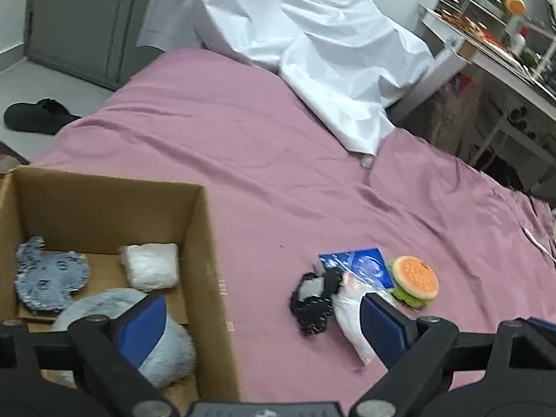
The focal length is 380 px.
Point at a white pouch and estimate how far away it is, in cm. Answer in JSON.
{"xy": [150, 266], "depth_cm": 29.9}
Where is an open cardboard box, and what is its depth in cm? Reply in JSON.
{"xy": [212, 277], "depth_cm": 25.3}
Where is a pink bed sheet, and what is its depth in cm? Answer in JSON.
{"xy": [268, 152], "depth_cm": 53.0}
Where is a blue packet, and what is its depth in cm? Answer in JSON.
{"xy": [358, 266], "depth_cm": 39.0}
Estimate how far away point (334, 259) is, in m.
0.395
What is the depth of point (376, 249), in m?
0.416
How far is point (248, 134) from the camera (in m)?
0.545
